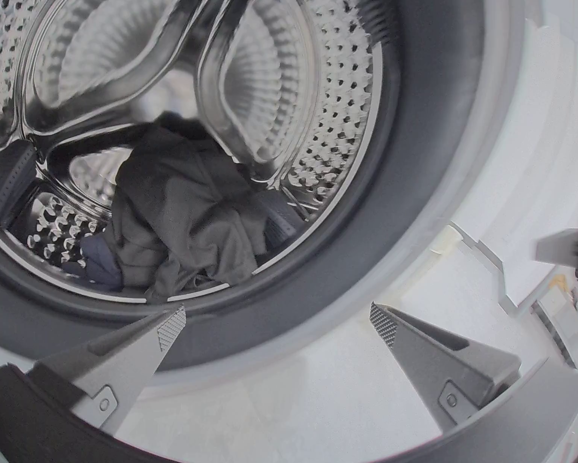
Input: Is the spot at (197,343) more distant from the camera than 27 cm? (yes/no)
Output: no
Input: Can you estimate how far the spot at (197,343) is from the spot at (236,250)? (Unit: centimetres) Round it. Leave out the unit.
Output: 9
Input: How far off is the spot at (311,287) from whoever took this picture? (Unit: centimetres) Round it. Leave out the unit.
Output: 18
